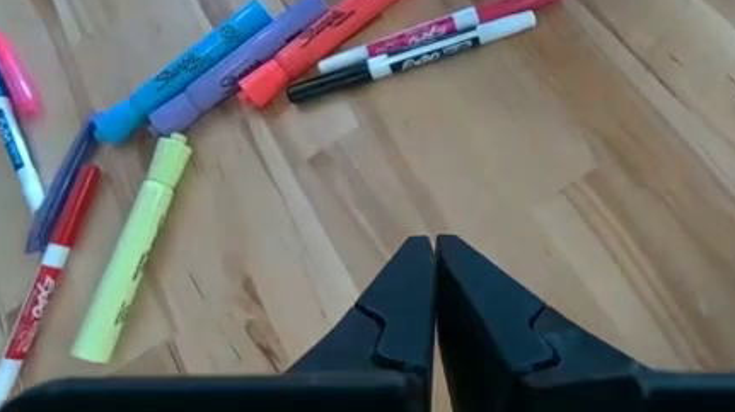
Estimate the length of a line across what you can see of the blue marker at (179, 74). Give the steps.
True size: about 12.0 cm
Edge pixels: (96, 137), (266, 11)
Apparent size = sqrt((266 - 96)^2 + (137 - 11)^2) = 212 px
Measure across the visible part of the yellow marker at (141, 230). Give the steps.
True size: about 12.0 cm
Edge pixels: (88, 360), (180, 135)
Apparent size = sqrt((180 - 88)^2 + (360 - 135)^2) = 243 px
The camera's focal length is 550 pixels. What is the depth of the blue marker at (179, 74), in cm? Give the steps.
Distance from the camera = focal length * true size / apparent size = 550 * 12.0 / 212 = 31.1 cm
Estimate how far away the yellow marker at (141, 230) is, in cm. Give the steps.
Distance from the camera = focal length * true size / apparent size = 550 * 12.0 / 243 = 27.2 cm
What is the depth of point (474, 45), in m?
0.29
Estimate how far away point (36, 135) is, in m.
0.34
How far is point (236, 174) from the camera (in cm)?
29.8
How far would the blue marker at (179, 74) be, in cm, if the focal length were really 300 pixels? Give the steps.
Distance from the camera = focal length * true size / apparent size = 300 * 12.0 / 212 = 17.0 cm
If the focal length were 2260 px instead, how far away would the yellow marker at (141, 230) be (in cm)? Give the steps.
Distance from the camera = focal length * true size / apparent size = 2260 * 12.0 / 243 = 111.6 cm
